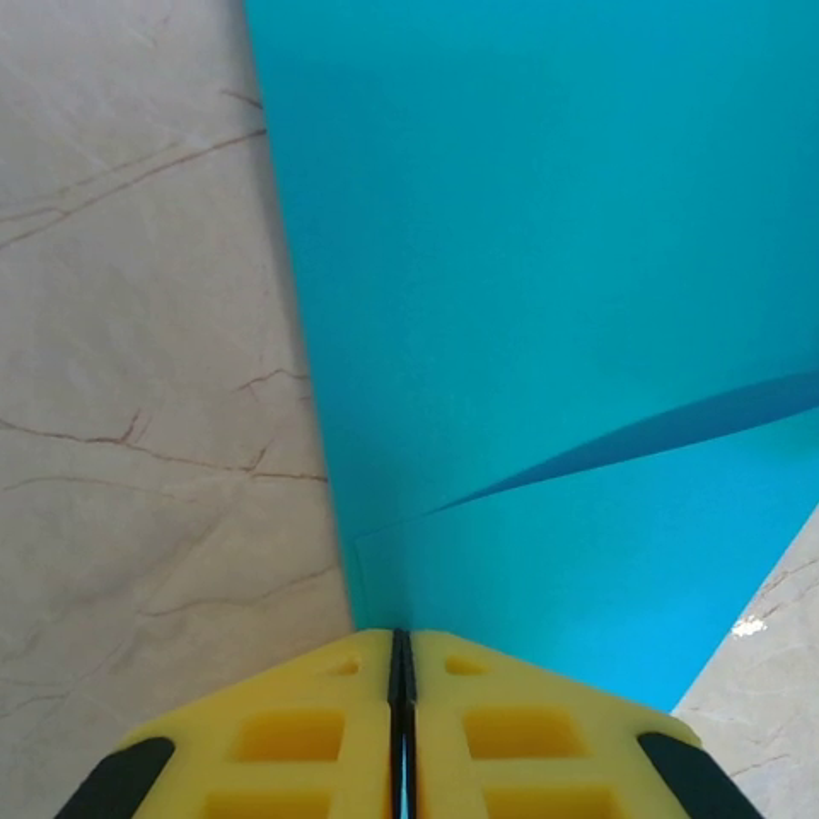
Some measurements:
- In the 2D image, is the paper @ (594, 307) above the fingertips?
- Yes.
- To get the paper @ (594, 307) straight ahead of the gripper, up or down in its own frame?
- Go up.
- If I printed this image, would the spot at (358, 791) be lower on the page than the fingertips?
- Yes.
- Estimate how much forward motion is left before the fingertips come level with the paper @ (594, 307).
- It's 1.8 cm.
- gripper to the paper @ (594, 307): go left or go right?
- Pretty sure it's right.
